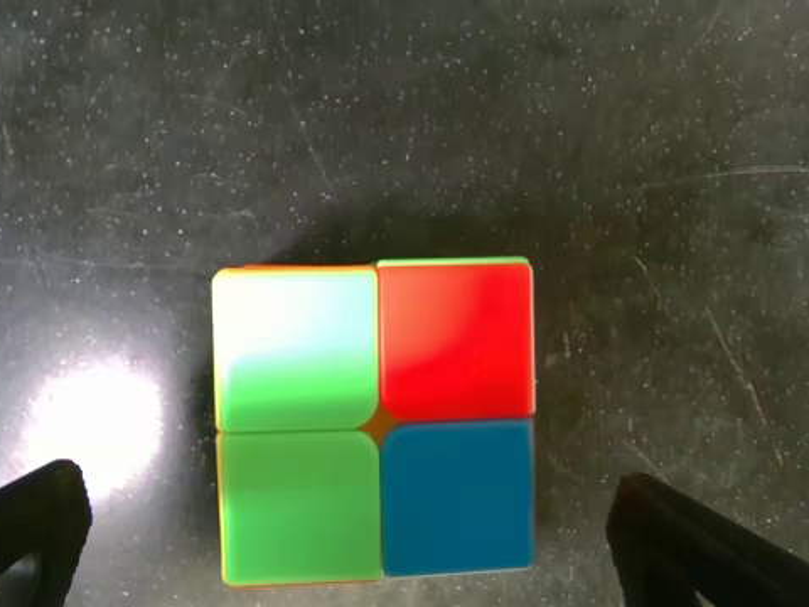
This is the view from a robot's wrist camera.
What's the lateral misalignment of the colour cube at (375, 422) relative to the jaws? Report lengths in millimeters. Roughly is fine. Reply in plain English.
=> For the colour cube at (375, 422): 4 mm to the right.
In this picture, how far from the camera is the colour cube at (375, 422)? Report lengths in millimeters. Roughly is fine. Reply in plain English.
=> Roughly 86 mm.
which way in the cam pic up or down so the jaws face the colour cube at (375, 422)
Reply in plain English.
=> Up, in its own frame.
